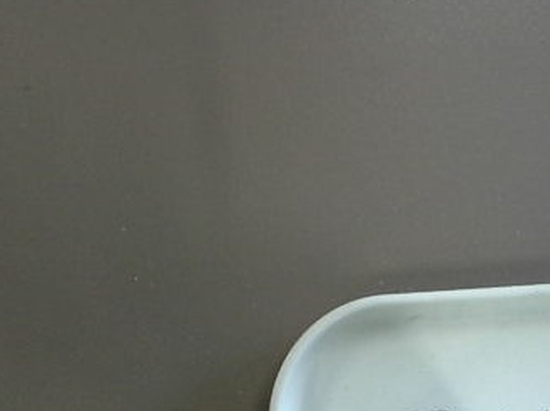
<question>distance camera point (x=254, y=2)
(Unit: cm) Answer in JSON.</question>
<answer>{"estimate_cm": 24.3}</answer>
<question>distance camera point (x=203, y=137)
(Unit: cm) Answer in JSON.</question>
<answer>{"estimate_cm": 23.7}</answer>
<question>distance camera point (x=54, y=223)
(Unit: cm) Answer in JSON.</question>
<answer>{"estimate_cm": 23.1}</answer>
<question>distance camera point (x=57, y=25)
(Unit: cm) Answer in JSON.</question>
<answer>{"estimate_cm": 23.8}</answer>
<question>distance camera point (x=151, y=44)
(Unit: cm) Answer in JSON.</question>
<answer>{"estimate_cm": 23.9}</answer>
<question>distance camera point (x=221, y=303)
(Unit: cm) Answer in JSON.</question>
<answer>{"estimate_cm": 23.1}</answer>
